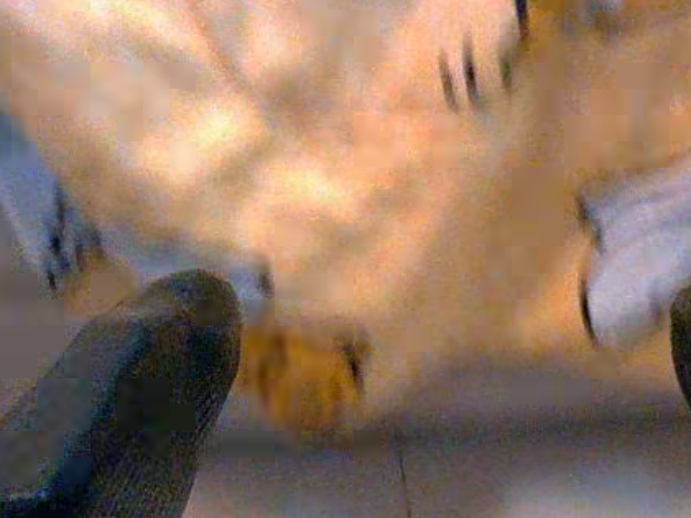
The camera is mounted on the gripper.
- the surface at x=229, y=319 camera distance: 0.103 m
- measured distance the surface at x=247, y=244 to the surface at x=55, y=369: 0.327 m
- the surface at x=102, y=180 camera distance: 0.373 m
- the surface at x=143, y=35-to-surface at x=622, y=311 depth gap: 0.150 m
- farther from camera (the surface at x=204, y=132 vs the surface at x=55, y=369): the surface at x=204, y=132
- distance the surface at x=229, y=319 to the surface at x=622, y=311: 0.458 m
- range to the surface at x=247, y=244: 0.399 m
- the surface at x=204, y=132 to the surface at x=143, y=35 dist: 0.057 m
